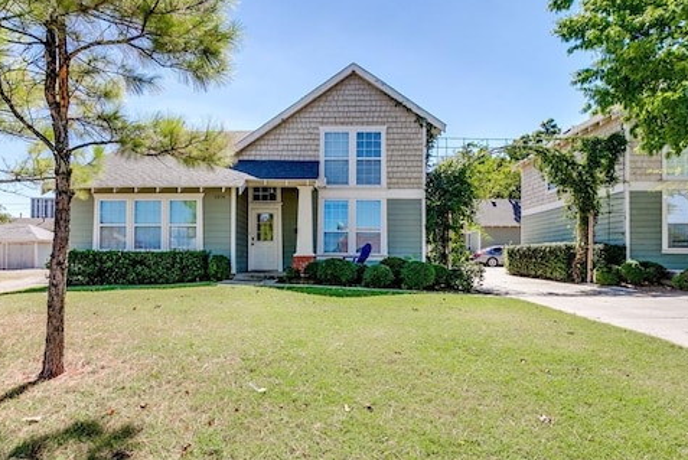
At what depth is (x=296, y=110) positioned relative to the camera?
1542 cm

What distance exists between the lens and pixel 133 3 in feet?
13.9

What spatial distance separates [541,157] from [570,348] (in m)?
13.0

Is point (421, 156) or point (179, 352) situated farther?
point (421, 156)

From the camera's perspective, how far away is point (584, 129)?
18508 millimetres

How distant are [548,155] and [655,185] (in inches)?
136

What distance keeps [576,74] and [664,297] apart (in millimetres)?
6712

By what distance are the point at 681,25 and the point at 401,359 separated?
7983 millimetres

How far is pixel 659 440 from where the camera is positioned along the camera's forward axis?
10.9ft

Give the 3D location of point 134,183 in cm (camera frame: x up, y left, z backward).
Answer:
(141, 647, -1311)

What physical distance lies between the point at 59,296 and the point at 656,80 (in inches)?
386

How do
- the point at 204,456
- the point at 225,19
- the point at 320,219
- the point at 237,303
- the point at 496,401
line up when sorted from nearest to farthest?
the point at 204,456 → the point at 496,401 → the point at 225,19 → the point at 237,303 → the point at 320,219

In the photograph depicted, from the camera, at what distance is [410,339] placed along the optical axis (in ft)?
19.3

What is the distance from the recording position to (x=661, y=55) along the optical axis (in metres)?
8.27

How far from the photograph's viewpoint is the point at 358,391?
400 cm

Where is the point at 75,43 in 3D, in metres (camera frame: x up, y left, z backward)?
(1.98, 2.88, -4.56)

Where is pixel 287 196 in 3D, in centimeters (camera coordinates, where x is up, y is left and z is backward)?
(112, 201, -1528)

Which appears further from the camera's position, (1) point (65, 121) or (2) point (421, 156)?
(2) point (421, 156)

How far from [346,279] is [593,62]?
25.0 ft

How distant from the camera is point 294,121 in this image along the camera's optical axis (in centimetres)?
1559

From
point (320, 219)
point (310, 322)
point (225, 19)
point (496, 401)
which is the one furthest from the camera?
point (320, 219)

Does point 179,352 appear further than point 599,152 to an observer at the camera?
No

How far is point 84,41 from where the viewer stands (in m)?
4.54
